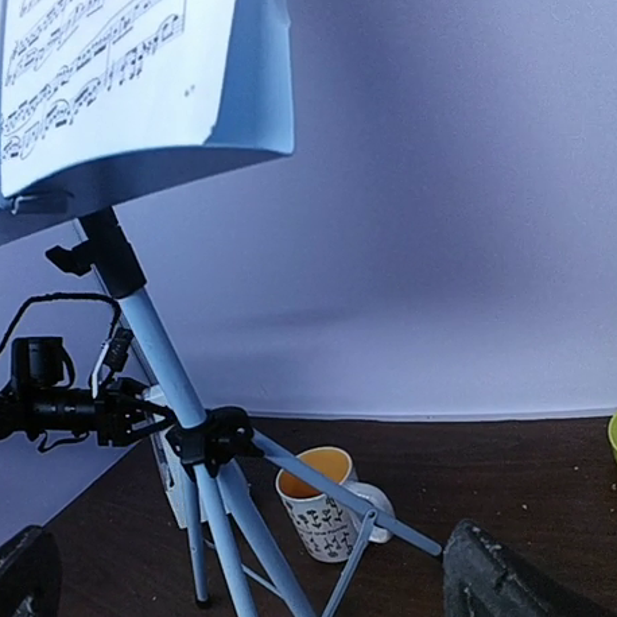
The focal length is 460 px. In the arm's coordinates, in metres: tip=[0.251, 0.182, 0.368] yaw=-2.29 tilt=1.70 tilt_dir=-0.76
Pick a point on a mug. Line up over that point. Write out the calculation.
Mug: at (326, 527)
Going straight down, the gripper lands: below the image
Error right in the image ≈ -0.019 m
Error up in the image ≈ 0.297 m
Image right, in the arm's axes = (cos(yaw), sin(yaw)) = (cos(-2.29), sin(-2.29)) = (-0.659, -0.752)
Image up, in the arm's axes = (-sin(yaw), cos(yaw)) = (0.752, -0.659)
Move = error right × image right + error up × image up = -0.019 × (-0.659, -0.752) + 0.297 × (0.752, -0.659) = (0.236, -0.181) m
Target = tip + move = (0.251, 0.182) + (0.236, -0.181) = (0.487, 0.001) m
Distance to move = √(0.236² + (-0.181)²) = 0.297 m
Lined up before the move (within 0.02 m)? 0.297 ≥ 0.02, so no
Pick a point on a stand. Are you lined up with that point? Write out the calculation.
Stand: at (206, 439)
Going straight down, the gripper lands: below the image
Error right in the image ≈ -0.053 m
Error up in the image ≈ 0.177 m
Image right, in the arm's axes = (cos(yaw), sin(yaw)) = (cos(-2.29), sin(-2.29)) = (-0.659, -0.752)
Image up, in the arm's axes = (-sin(yaw), cos(yaw)) = (0.752, -0.659)
Move = error right × image right + error up × image up = -0.053 × (-0.659, -0.752) + 0.177 × (0.752, -0.659) = (0.168, -0.077) m
Target = tip + move = (0.251, 0.182) + (0.168, -0.077) = (0.419, 0.105) m
Distance to move = √(0.168² + (-0.077)²) = 0.185 m
Lined up (within 0.02 m)? 0.185 ≥ 0.02, so no
